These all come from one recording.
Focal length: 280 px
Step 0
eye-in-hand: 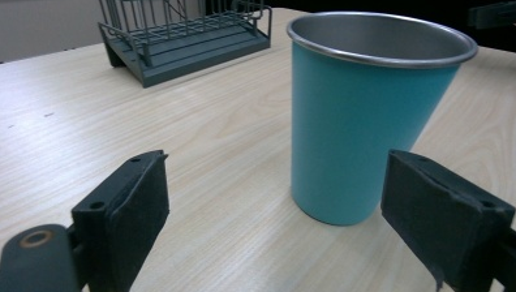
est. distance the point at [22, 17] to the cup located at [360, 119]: 171.8 cm
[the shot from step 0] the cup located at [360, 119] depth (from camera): 12.8 cm
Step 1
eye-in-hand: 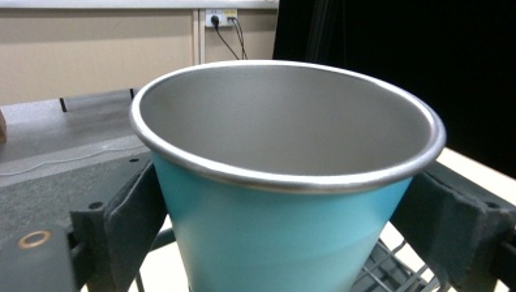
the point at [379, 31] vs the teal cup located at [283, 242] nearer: the teal cup located at [283, 242]
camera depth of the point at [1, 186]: 119.4 cm
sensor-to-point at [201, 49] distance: 145.4 cm
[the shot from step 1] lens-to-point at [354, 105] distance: 10.5 cm
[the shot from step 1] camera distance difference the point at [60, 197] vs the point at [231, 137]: 104.9 cm
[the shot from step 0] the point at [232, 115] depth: 27.8 cm
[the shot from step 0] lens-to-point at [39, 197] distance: 18.4 cm
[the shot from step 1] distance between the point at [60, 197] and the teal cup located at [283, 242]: 141.5 cm
